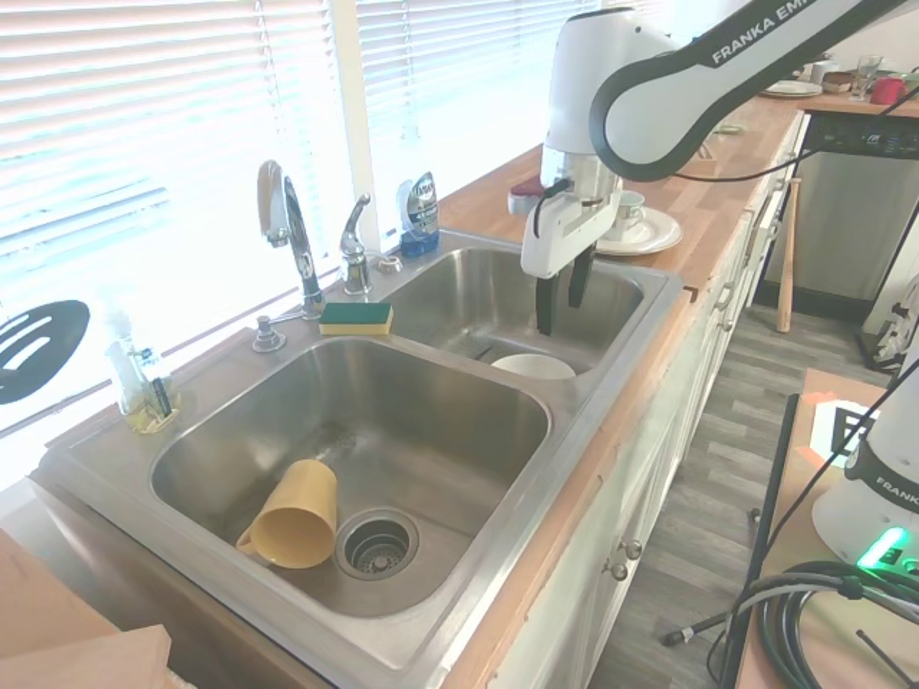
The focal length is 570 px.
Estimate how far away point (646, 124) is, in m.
0.473
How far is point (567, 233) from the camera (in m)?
0.637
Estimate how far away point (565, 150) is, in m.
0.603
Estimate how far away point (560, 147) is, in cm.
60.6
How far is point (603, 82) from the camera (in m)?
0.561
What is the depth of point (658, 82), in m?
0.463
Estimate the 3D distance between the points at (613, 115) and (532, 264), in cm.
18.2
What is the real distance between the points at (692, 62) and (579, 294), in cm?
35.5
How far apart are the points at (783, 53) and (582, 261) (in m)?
0.345
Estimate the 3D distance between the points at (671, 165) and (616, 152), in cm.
4.8
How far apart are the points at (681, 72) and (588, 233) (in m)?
0.245
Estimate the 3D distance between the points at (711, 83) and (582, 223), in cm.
23.1
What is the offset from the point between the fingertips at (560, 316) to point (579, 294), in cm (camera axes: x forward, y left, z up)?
1.7, -2.8, 3.0
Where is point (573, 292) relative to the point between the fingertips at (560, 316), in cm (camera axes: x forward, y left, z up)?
2.0, -2.1, 3.4
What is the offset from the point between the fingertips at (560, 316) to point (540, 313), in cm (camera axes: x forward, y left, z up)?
-4.6, 3.3, 0.1
